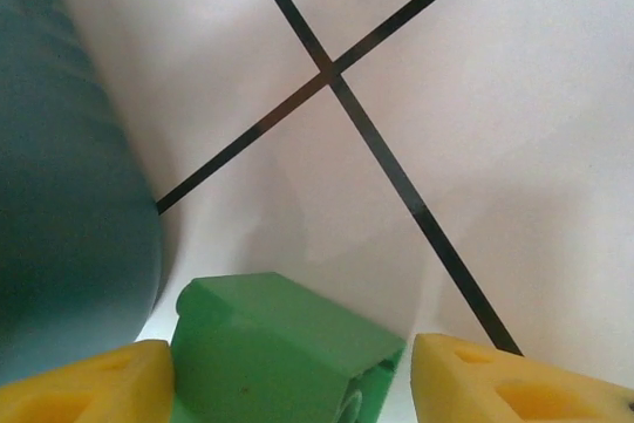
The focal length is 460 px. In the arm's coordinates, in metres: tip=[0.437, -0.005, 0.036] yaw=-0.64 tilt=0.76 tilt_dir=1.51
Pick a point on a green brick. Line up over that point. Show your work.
Green brick: pixel (284, 374)
Spot straight below the gripper: (289, 362)
Offset right in the picture ≈ 0.004 m
Offset up in the picture ≈ -0.001 m
Picture right, in the arm's axes = (cos(yaw), sin(yaw)) = (cos(-0.64), sin(-0.64)) = (0.802, -0.597)
Picture up, in the arm's axes = (-sin(yaw), cos(yaw)) = (0.597, 0.802)
Move = offset right * picture right + offset up * picture up = 0.004 * (0.802, -0.597) + (-0.001) * (0.597, 0.802) = (0.003, -0.003) m
Target = tip + move = (0.437, -0.005) + (0.003, -0.003) = (0.440, -0.008) m
Distance to move = sqrt(0.003^2 + (-0.003)^2) = 0.004 m
Lined up already (within 0.02 m)? 0.004 < 0.02, so yes
